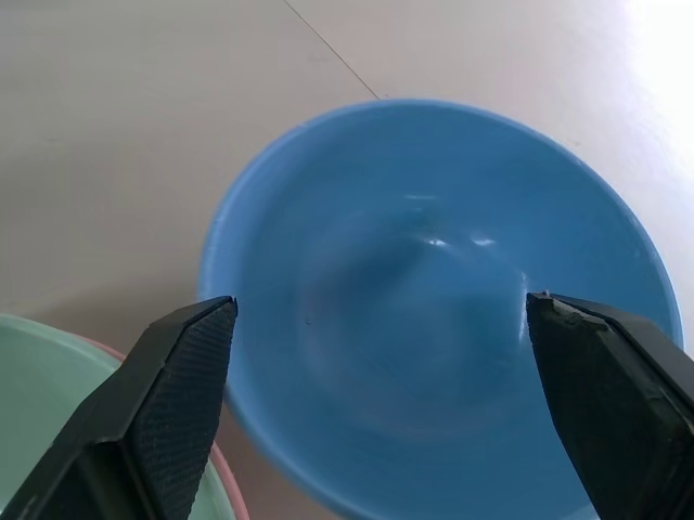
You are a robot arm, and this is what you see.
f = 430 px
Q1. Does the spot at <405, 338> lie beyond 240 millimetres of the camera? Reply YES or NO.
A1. NO.

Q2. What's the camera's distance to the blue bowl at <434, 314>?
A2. 169 millimetres.

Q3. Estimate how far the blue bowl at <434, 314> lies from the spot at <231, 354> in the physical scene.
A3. 89 millimetres.

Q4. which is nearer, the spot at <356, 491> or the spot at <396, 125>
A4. The spot at <356, 491>.

